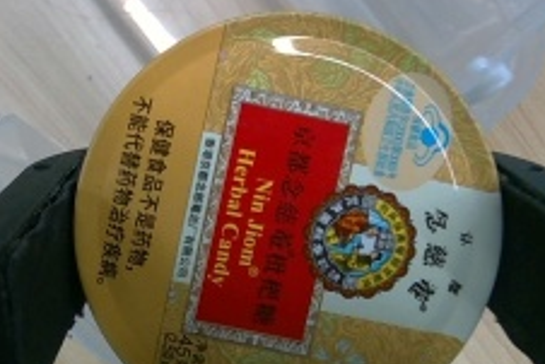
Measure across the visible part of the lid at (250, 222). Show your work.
Real size ≈ 6.5 cm
Opposite edges: (78, 222), (497, 222)
Size in the image = 497 - 78 = 419 px
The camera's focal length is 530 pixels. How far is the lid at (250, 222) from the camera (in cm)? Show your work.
Distance = focal length × real size / size in the image = 530 × 6.5 / 419 = 8.2 cm
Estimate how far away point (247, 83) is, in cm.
7.9
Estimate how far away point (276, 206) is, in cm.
7.9
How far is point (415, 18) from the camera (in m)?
0.285
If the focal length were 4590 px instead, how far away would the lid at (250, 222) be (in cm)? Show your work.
Distance = focal length × real size / size in the image = 4590 × 6.5 / 419 = 71.2 cm
